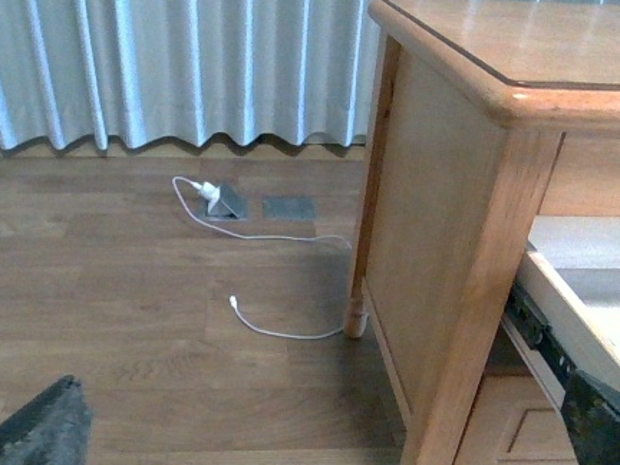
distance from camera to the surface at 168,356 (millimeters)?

896 millimeters

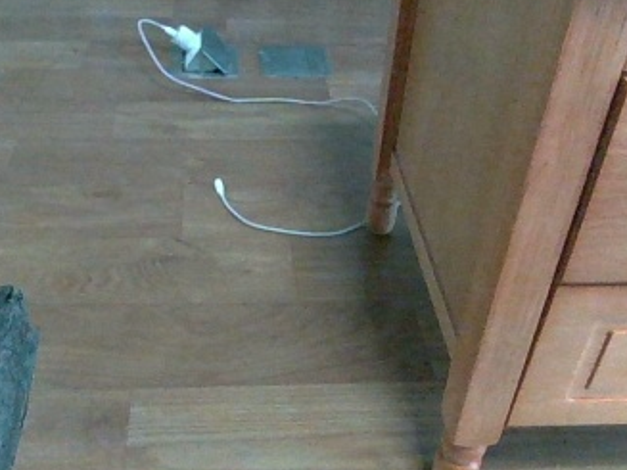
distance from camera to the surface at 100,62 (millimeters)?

1299 millimeters

